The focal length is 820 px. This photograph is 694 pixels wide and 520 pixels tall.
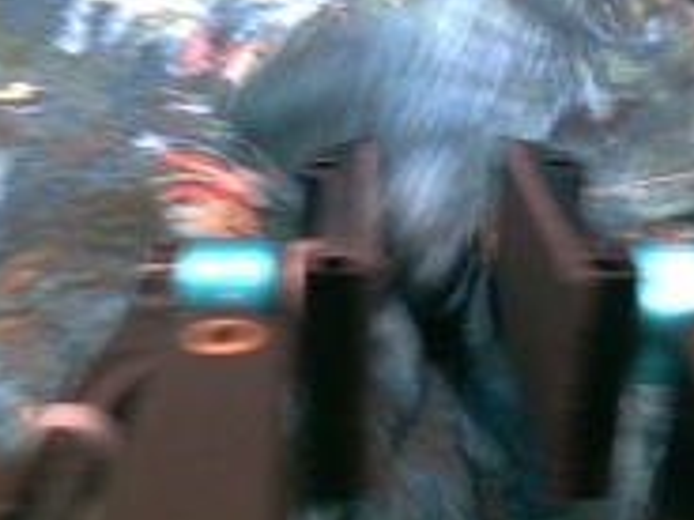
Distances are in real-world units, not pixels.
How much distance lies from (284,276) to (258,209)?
56 mm

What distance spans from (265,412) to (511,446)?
0.154 feet

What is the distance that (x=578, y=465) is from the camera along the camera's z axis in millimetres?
86

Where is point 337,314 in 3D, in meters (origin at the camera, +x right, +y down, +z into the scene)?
(-0.001, 0.005, 0.085)

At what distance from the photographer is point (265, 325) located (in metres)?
0.076

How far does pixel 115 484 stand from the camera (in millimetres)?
58

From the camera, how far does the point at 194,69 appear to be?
0.162 metres

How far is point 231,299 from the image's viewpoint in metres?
0.088

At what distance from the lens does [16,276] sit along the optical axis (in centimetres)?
13.4

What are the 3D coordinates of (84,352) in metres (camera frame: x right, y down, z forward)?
(-0.040, 0.014, 0.128)

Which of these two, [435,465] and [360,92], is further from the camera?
[360,92]

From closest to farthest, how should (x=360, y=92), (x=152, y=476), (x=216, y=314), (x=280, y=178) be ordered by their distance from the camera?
(x=152, y=476) → (x=216, y=314) → (x=360, y=92) → (x=280, y=178)

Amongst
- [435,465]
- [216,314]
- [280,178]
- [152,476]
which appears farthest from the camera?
[280,178]

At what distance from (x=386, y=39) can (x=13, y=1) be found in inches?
3.46

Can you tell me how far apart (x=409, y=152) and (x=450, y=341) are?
0.092 ft

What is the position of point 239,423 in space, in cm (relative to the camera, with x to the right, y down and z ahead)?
(-0.8, 1.2, 6.4)

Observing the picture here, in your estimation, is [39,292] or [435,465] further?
[39,292]

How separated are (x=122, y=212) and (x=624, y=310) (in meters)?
0.091

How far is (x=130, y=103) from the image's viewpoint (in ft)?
0.510

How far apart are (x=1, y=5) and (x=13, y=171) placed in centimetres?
4.4

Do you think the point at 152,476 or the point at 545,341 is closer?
the point at 152,476

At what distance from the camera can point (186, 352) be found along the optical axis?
0.242 feet

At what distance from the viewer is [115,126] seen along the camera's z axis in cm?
15.3
